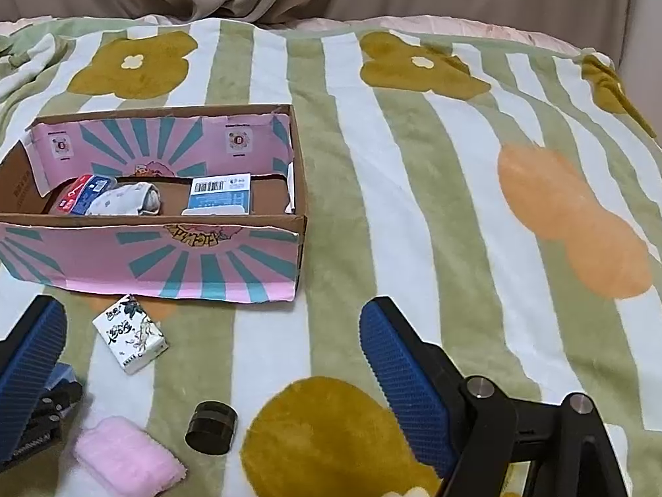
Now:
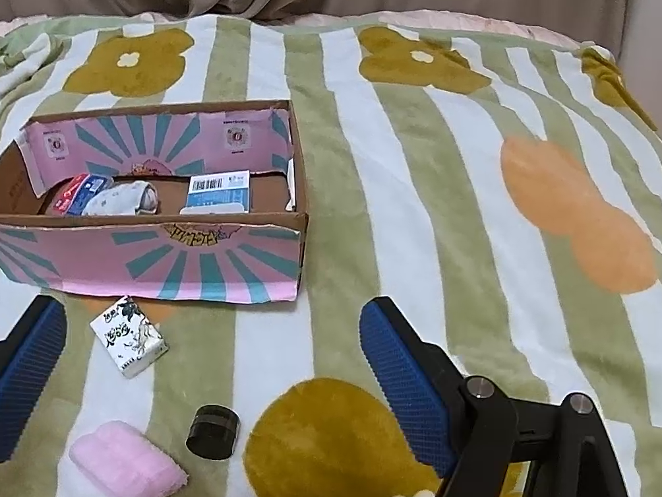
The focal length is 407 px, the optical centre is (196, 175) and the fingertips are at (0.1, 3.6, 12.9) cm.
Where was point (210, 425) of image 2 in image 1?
[208, 421]
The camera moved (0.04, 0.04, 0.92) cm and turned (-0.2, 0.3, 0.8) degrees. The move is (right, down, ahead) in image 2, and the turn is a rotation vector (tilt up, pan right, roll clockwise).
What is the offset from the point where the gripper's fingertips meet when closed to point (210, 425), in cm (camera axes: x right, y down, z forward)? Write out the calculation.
Same point in image 1: (208, 421)
Lens distortion: too large to triangulate
Estimated depth ~ 23.7 cm
Right of the camera ~ 0.9 cm
Down from the camera ~ 16.8 cm
Offset = (right, down, depth) - fingertips = (0.9, 16.8, 23.7) - (0.1, 3.6, 12.9) = (0.8, 13.2, 10.8) cm
Between the fingers? no
